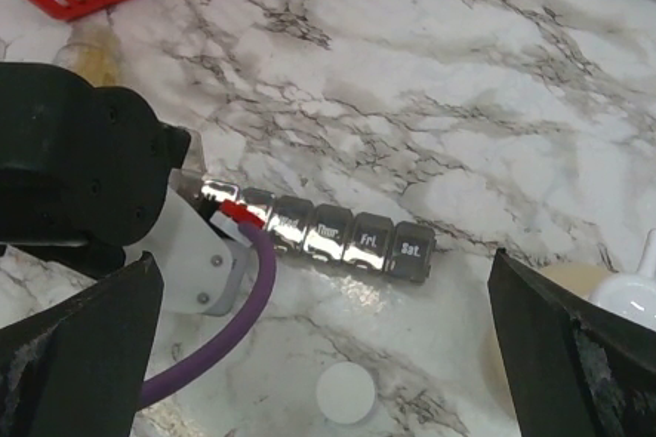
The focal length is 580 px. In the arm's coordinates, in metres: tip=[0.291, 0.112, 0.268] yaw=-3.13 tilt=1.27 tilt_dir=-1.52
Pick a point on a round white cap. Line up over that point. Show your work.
Round white cap: at (345, 385)
Where the gripper would land: (389, 373)
Gap right in the picture ≈ -0.028 m
Gap up in the picture ≈ -0.008 m
Picture right, in the arm's axes = (cos(yaw), sin(yaw)) = (cos(-3.13), sin(-3.13)) = (-1.000, -0.012)
Picture up, in the arm's axes = (-sin(yaw), cos(yaw)) = (0.012, -1.000)
Move = gap right × picture right + gap up × picture up = -0.028 × (-1.000, -0.012) + (-0.008) × (0.012, -1.000) = (0.028, 0.008) m
New position = tip + move = (0.291, 0.112) + (0.028, 0.008) = (0.319, 0.120) m
Length of the move = √(0.028² + 0.008²) = 0.029 m
Lined up before the move (within 0.02 m)? 0.029 ≥ 0.02, so no
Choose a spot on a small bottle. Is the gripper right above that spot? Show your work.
Small bottle: at (88, 54)
Where the gripper would land: (389, 373)
Gap right in the picture ≈ -0.225 m
Gap up in the picture ≈ 0.243 m
Picture right, in the arm's axes = (cos(yaw), sin(yaw)) = (cos(-3.13), sin(-3.13)) = (-1.000, -0.012)
Picture up, in the arm's axes = (-sin(yaw), cos(yaw)) = (0.012, -1.000)
Move = gap right × picture right + gap up × picture up = -0.225 × (-1.000, -0.012) + 0.243 × (0.012, -1.000) = (0.228, -0.240) m
New position = tip + move = (0.291, 0.112) + (0.228, -0.240) = (0.519, -0.128) m
Length of the move = √(0.228² + (-0.240)²) = 0.331 m
Lined up (within 0.02 m)? 0.331 ≥ 0.02, so no
